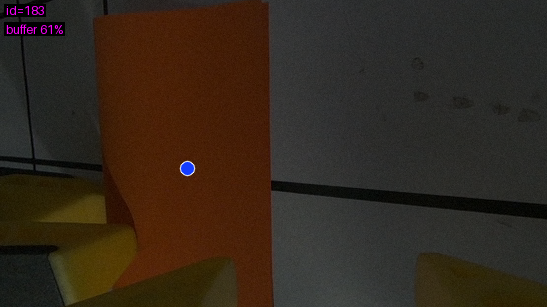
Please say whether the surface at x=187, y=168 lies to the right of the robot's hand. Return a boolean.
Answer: false
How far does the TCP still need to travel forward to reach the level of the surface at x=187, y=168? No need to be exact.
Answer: The remaining forward travel before the fingers are even with the surface at x=187, y=168 is 75mm.
